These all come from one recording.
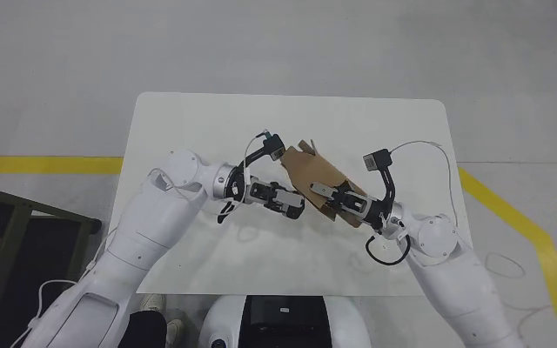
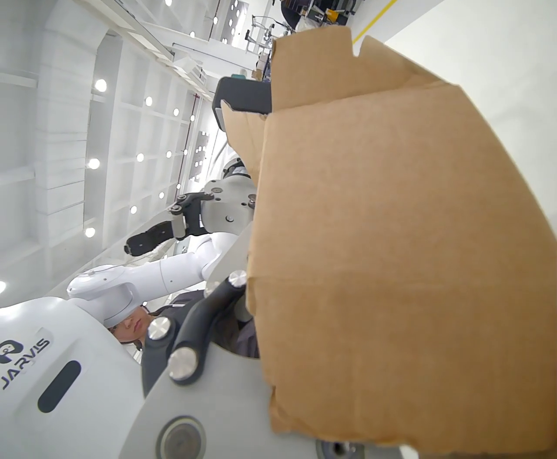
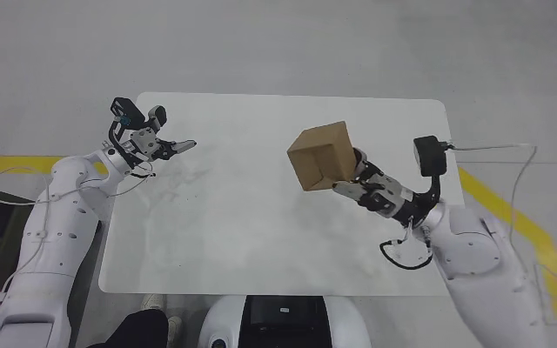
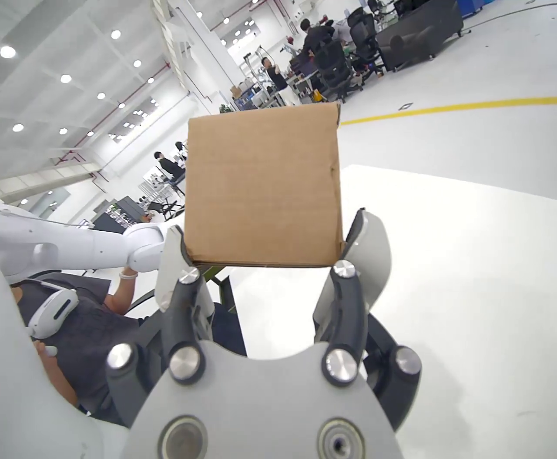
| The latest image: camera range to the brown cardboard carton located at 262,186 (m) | 0.10 |
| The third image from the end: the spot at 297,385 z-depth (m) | 0.05 |
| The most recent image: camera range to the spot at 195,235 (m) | 0.10 |
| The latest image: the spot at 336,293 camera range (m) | 0.08 |
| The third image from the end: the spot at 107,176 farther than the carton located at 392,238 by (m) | 4.49 |
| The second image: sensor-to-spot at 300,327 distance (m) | 0.06 |
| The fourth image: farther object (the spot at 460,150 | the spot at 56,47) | spot at 56,47 |
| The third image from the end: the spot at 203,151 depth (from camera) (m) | 7.09 |
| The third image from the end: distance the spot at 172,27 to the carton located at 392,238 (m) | 6.83 |
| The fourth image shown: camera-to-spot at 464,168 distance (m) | 1.15 |
